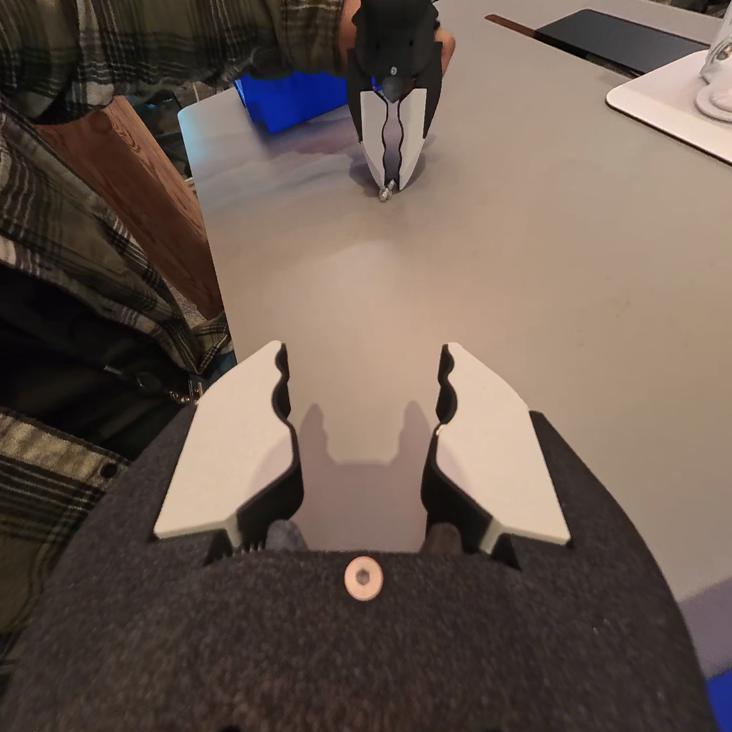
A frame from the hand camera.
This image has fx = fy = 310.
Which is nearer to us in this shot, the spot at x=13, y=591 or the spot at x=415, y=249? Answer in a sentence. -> It's the spot at x=13, y=591.
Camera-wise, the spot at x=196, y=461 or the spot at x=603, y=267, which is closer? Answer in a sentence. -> It's the spot at x=196, y=461.
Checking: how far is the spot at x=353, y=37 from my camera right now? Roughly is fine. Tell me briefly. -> Roughly 0.32 m.
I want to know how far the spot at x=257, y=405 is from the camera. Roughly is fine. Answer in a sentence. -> That's 0.09 m.
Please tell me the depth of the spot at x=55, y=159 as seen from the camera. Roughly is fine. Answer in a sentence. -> It's 0.30 m away.
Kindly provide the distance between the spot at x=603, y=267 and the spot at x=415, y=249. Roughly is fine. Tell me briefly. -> approx 0.17 m
